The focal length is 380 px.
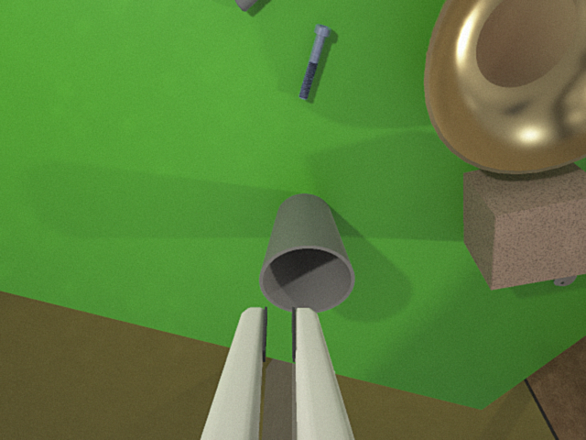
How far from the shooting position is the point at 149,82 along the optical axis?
31.2cm

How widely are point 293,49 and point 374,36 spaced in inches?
2.48

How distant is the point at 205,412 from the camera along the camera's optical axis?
2450 mm

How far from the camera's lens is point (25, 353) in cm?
207.6

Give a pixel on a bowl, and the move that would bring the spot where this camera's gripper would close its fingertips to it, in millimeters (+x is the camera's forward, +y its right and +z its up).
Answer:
[509, 82], offset (198, 179, 138)

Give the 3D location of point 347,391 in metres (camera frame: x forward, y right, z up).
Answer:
(2.313, 0.330, -1.040)

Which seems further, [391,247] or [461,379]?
[461,379]

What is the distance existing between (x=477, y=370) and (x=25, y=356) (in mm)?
2375

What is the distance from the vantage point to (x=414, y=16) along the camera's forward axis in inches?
11.21

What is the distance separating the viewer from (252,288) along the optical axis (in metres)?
0.454

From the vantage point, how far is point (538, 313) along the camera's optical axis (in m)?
0.482

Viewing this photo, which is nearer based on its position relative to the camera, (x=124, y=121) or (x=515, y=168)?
(x=515, y=168)

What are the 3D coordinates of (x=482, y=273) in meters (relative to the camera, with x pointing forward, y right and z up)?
(0.369, 0.183, -0.052)

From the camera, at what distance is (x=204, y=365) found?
84.50 inches

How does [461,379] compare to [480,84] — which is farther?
[461,379]

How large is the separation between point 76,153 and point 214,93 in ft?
0.472

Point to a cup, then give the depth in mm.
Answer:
(306, 267), 375 mm

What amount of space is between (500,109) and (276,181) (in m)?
0.203

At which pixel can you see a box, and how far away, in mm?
(526, 225), 310 mm

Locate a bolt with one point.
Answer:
(314, 59)

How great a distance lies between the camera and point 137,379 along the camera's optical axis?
7.319 ft
